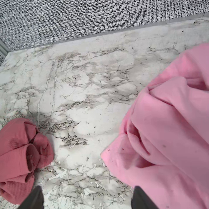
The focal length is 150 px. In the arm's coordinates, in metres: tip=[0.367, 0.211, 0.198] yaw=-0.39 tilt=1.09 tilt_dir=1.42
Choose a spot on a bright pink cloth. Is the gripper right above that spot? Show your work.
Bright pink cloth: pixel (191, 133)
Where the gripper would land: (135, 204)
Offset right in the picture ≈ 0.088 m
Offset up in the picture ≈ 0.058 m
Picture right, in the arm's axes = (cos(yaw), sin(yaw)) = (cos(-0.39), sin(-0.39)) = (0.925, -0.380)
Picture up, in the arm's axes = (-sin(yaw), cos(yaw)) = (0.380, 0.925)
Move = offset right · picture right + offset up · picture up = 0.088 · (0.925, -0.380) + 0.058 · (0.380, 0.925) = (0.103, 0.020) m
Goal = tip + move = (0.367, 0.211) + (0.103, 0.020) = (0.470, 0.231) m
Length of the move = √(0.103² + 0.020²) = 0.105 m
Lined up (within 0.02 m)? 0.105 ≥ 0.02, so no
